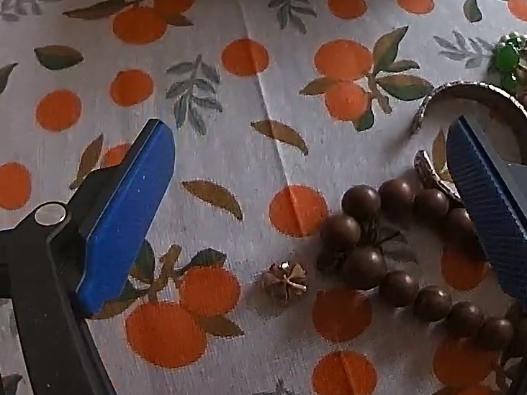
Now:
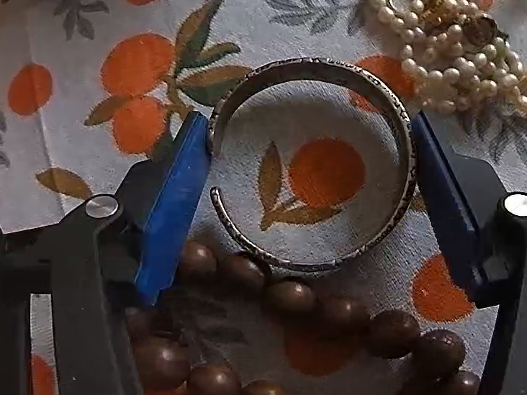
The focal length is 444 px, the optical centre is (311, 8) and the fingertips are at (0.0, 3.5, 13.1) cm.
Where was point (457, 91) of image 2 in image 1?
out of view
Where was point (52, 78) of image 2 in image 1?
[269, 53]
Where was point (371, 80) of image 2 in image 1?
[516, 105]
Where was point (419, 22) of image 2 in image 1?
out of view
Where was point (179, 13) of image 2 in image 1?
[374, 32]
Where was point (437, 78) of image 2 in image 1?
out of view
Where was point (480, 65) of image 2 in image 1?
out of view
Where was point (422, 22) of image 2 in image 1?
out of view
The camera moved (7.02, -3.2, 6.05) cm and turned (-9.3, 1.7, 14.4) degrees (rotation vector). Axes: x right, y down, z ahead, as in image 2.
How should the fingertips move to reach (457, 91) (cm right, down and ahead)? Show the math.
In image 1: out of view, so can't triangulate
Depth: about 12.9 cm
Right of the camera: about 4.5 cm
Down from the camera: about 2.5 cm
Offset = (right, down, depth) - fingertips = (4.5, 2.5, 12.9) - (0.0, 3.5, 13.1) = (4.5, -1.0, -0.2) cm
Between the fingers? maybe
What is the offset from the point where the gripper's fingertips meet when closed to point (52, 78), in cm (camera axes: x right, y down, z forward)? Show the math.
In image 1: (269, 53)
Lens distortion: too large to triangulate
Depth: about 13.9 cm
Right of the camera: about -9.3 cm
Down from the camera: about 2.5 cm
Offset = (right, down, depth) - fingertips = (-9.3, 2.5, 13.9) - (0.0, 3.5, 13.1) = (-9.3, -1.0, 0.8) cm
Between the fingers? no
